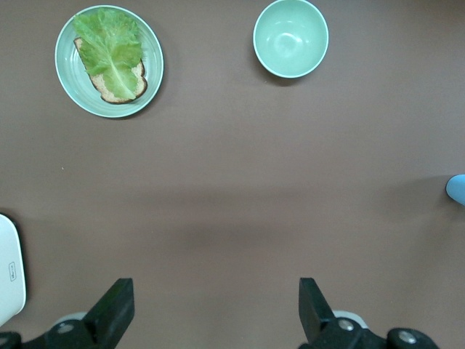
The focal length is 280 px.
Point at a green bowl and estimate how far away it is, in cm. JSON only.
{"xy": [291, 35], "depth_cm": 53.0}
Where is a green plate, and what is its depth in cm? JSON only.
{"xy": [75, 80], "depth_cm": 53.5}
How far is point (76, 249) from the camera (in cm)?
60.3
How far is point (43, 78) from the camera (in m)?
0.545
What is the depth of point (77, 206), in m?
0.588
